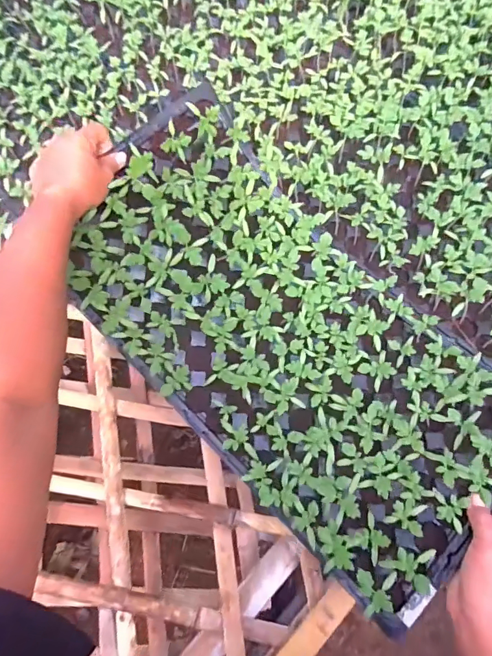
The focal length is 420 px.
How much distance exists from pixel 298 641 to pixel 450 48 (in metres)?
0.80

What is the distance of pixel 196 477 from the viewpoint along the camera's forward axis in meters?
0.60

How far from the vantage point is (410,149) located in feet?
1.92

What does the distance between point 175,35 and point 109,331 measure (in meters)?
0.51

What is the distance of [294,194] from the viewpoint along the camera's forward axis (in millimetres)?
604

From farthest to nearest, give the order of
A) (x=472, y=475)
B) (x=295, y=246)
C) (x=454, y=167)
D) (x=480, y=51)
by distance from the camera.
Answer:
(x=480, y=51) > (x=454, y=167) > (x=295, y=246) > (x=472, y=475)

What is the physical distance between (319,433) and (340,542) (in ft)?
0.35

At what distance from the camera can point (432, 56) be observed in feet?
2.06

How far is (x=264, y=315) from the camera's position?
19.71 inches

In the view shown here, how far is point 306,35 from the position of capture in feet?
2.14

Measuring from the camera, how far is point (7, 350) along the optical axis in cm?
29.4

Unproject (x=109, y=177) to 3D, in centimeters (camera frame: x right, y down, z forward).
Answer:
(-13.6, -15.0, 42.9)

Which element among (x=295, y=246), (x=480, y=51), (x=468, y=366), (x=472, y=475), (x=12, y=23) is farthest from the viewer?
(x=12, y=23)

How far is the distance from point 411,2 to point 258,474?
75.2 cm

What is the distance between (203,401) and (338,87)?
50.1cm

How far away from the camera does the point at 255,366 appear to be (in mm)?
475

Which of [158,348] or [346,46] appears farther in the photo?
[346,46]

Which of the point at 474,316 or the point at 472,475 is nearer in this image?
the point at 472,475

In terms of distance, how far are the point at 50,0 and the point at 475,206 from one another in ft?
2.43

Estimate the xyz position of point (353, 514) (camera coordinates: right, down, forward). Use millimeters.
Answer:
(107, 185, 413)

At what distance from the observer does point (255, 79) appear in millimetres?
632

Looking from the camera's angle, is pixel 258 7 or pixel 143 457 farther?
pixel 258 7

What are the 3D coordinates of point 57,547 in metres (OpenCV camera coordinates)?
(-0.537, 0.626, 1.218)
